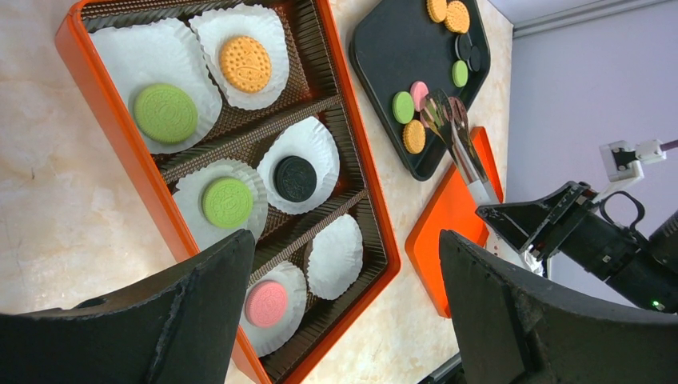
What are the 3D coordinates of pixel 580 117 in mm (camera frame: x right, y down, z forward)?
(536, -170, 776)

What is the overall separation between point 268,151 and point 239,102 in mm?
50

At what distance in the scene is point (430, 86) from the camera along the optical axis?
0.547 m

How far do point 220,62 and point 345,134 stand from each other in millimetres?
139

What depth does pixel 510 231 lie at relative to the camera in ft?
1.385

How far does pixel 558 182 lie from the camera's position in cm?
81.2

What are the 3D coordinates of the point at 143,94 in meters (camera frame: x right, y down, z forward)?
(-0.145, -0.070, 0.246)

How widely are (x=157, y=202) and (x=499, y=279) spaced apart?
0.707 ft

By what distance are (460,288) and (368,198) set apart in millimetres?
266

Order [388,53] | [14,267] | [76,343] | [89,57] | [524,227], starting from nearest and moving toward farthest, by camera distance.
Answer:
[76,343] < [89,57] < [14,267] < [524,227] < [388,53]

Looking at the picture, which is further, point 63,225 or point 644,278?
point 644,278

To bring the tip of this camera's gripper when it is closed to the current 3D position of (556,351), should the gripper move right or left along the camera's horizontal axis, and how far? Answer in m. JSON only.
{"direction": "right", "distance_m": 0.041}

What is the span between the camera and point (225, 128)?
29.4 cm

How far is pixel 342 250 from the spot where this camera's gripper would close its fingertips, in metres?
0.253

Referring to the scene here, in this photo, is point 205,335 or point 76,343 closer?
point 76,343

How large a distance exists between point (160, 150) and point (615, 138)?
0.867 metres

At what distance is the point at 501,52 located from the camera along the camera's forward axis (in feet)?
2.497

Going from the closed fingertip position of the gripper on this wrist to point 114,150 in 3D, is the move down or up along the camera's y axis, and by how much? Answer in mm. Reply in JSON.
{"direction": "up", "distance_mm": 49}

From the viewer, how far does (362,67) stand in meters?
0.428

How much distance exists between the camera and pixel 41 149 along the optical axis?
217 mm

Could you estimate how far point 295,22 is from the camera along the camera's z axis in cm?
33.2

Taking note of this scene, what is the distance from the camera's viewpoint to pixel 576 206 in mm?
372

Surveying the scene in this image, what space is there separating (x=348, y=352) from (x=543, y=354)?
16.14 inches

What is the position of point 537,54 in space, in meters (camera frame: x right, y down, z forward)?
(0.472, -0.336, 0.837)

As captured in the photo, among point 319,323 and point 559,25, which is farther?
point 559,25

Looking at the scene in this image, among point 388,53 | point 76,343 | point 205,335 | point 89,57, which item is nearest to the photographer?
point 76,343

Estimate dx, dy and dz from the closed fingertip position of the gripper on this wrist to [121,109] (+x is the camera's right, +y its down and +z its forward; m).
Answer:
(-0.130, -0.068, 0.050)
